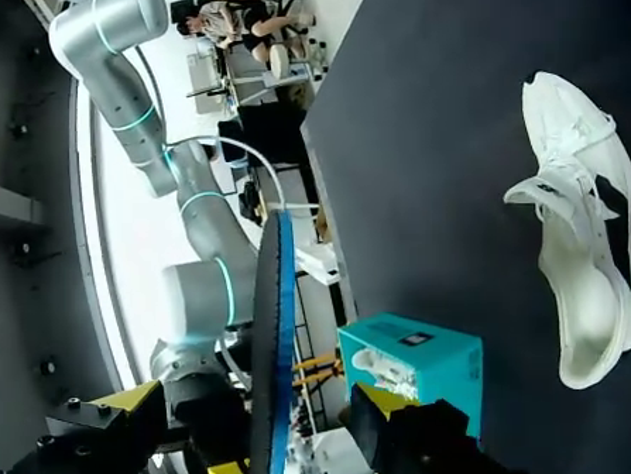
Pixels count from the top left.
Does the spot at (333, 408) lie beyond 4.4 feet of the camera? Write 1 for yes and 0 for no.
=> 1
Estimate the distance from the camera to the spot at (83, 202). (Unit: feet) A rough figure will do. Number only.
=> 8
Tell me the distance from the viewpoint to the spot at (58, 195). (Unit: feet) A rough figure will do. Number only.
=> 8
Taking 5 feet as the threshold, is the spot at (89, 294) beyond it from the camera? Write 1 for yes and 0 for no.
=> 1
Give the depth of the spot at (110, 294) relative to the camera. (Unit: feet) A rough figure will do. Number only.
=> 8
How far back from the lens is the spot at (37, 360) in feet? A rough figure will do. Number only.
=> 6
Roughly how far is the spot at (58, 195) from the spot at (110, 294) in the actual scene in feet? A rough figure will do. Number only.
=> 4
